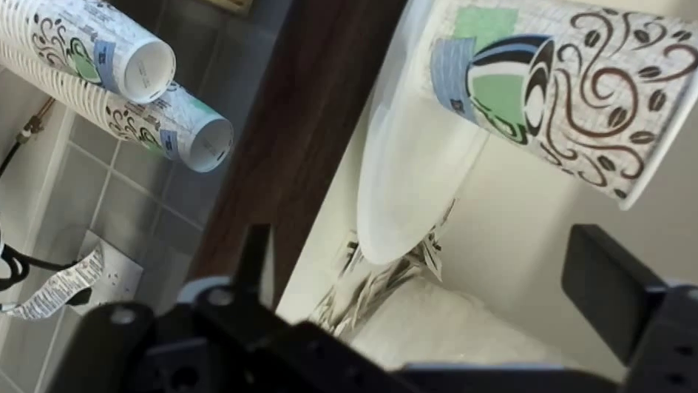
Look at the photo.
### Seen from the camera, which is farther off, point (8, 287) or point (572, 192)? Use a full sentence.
Seen from the camera, of point (8, 287) and point (572, 192) the further one is point (8, 287).

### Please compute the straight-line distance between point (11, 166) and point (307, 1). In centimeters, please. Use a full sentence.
A straight line from point (11, 166) to point (307, 1) would be 66.2 cm long.

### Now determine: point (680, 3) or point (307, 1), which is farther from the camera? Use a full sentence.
Of point (680, 3) and point (307, 1), the more distant from the viewpoint is point (680, 3).

